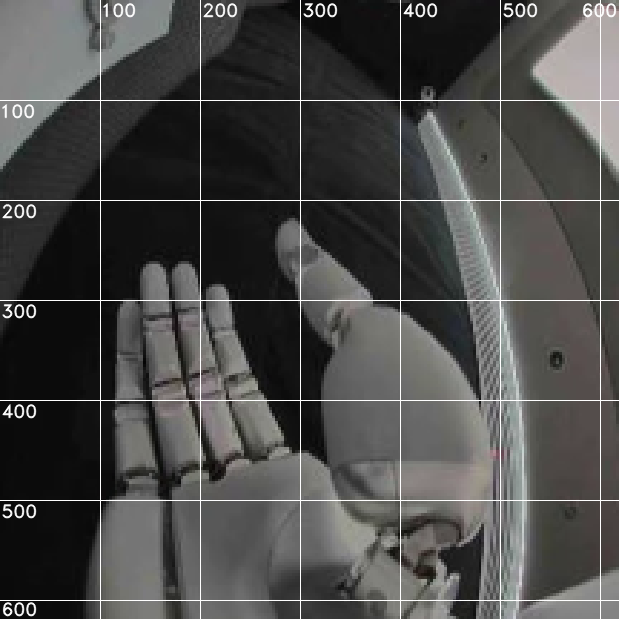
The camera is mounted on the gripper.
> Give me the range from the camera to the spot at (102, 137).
20.8 centimeters
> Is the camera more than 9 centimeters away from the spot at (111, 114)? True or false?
True
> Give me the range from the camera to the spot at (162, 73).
28.1 centimeters
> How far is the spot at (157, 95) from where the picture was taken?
30.2 centimeters
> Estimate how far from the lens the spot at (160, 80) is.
28.8 centimeters
